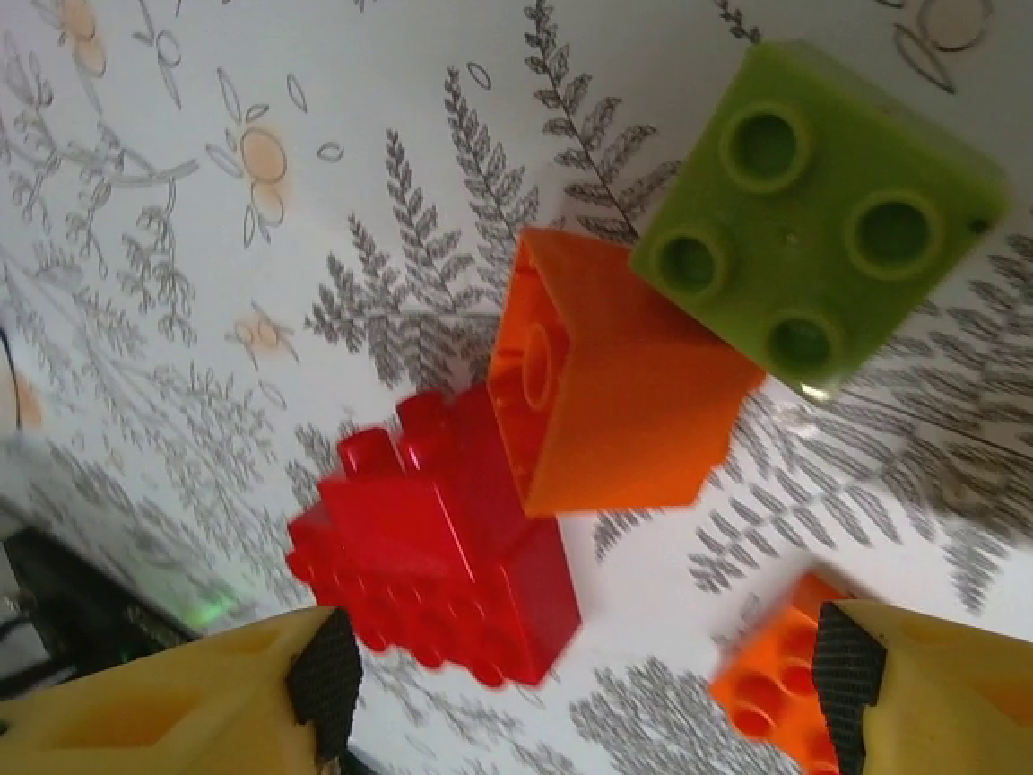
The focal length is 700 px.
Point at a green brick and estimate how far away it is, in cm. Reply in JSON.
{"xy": [816, 208], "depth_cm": 7.6}
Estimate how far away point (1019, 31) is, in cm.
7.8
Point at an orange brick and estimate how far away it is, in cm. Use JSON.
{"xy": [619, 379], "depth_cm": 9.1}
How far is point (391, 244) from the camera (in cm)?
13.6
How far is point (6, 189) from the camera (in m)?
0.20
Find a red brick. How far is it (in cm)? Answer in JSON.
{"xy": [440, 549], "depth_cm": 11.7}
